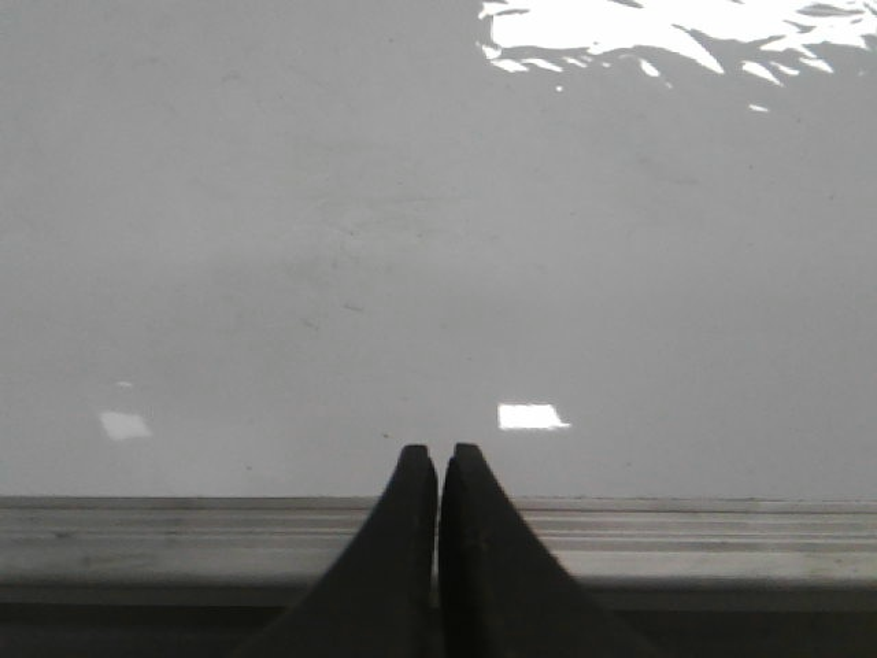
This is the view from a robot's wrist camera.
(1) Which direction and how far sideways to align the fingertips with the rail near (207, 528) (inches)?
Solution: Left 2.4 inches.
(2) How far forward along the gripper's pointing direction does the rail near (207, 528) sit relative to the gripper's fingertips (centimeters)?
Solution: 5.0 centimeters.
